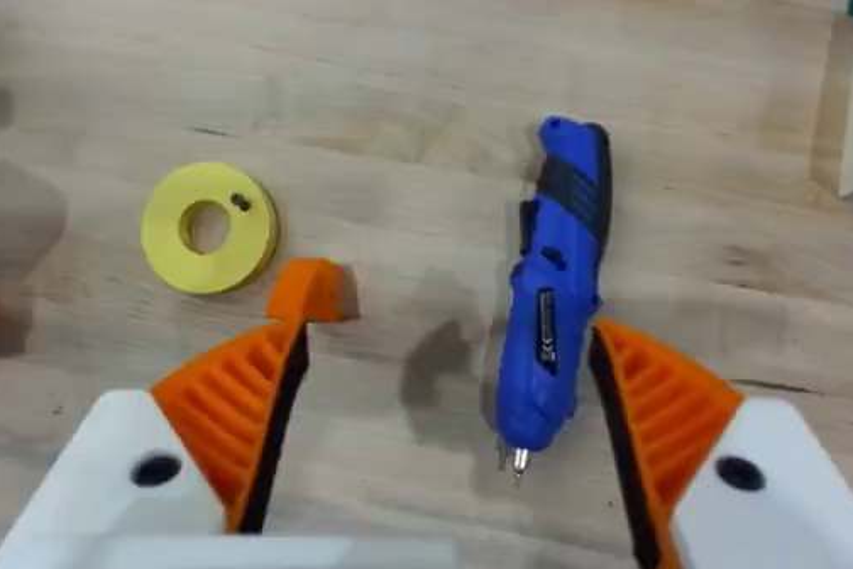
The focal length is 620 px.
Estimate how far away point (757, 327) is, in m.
0.39
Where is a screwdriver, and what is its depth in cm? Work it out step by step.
Position in the image: (559, 280)
Edges: (535, 451), (575, 120)
Size in the image = sqrt((575 - 535)^2 + (451 - 120)^2) = 333 px
Actual size ≈ 20.0 cm
Distance = focal length * actual size / size in the image = 620 * 20.0 / 333 = 37.2 cm
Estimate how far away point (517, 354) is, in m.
0.36
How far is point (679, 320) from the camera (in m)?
0.40
